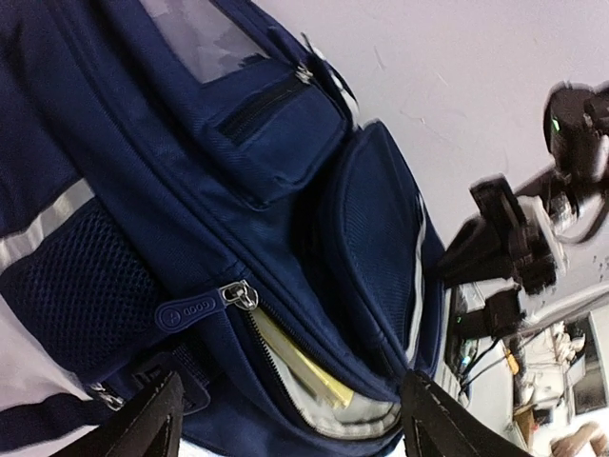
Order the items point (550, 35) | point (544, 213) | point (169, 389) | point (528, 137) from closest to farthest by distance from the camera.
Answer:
point (169, 389) → point (544, 213) → point (550, 35) → point (528, 137)

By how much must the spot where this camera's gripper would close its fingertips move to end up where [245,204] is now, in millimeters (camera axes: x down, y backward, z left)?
(-60, -52, 23)

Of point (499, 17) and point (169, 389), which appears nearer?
point (169, 389)

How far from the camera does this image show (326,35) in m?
0.55

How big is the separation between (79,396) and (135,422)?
137mm

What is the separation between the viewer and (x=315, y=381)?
0.15 meters

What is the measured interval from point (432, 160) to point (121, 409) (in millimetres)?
640

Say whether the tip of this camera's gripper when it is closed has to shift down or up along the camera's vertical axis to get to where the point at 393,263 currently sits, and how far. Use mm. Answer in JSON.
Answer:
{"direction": "up", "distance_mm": 27}

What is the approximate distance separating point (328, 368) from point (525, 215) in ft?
0.59

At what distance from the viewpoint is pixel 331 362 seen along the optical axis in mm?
150

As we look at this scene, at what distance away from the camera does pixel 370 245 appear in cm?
17.8

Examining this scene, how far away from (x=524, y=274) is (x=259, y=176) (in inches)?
8.69

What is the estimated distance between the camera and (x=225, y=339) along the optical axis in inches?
5.12

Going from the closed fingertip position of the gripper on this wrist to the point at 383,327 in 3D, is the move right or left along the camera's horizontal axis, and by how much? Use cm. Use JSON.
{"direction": "right", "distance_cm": 4.6}

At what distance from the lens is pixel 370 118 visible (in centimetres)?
60.4

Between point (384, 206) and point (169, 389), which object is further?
point (384, 206)

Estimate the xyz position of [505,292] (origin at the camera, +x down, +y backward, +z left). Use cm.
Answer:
(12.4, -48.2, -37.0)

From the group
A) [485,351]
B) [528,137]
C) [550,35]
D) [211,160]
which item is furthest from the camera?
[485,351]

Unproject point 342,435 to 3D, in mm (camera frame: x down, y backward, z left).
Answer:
(124, -159, -27)

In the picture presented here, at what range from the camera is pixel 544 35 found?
379 millimetres

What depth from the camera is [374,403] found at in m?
0.18

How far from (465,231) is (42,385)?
1.088 ft

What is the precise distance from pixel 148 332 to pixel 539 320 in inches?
22.48

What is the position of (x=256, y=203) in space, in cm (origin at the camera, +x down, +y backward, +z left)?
(-0.9, -14.7, 1.8)

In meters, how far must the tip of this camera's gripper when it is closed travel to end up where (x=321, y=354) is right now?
0.06

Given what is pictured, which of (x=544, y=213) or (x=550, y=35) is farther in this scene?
(x=550, y=35)

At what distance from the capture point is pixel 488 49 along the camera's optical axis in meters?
0.44
